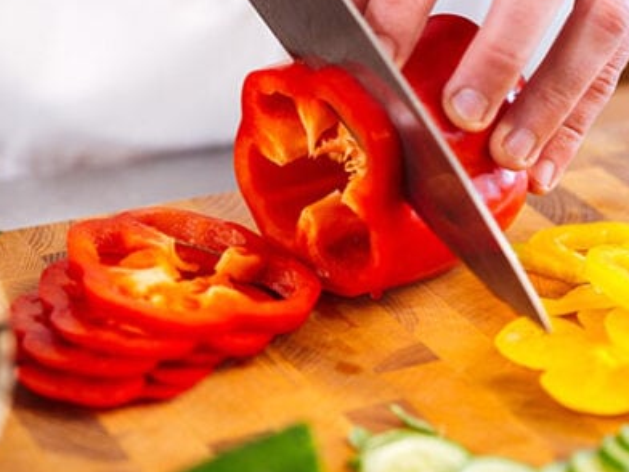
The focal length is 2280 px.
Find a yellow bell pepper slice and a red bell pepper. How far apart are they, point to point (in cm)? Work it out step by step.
Yellow bell pepper slice: pixel (572, 366), depth ≈ 80.5 cm
Red bell pepper: pixel (357, 169), depth ≈ 83.8 cm
Difference across the image ≈ 10.4 cm
Depth difference = 83.8 − 80.5 = 3.3 cm
Distance = √(difference across the image² + depth difference²) = √(10.4² + 3.3²) = 10.9 cm
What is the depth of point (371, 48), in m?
0.810
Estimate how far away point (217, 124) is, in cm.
106.8
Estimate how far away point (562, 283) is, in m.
0.875
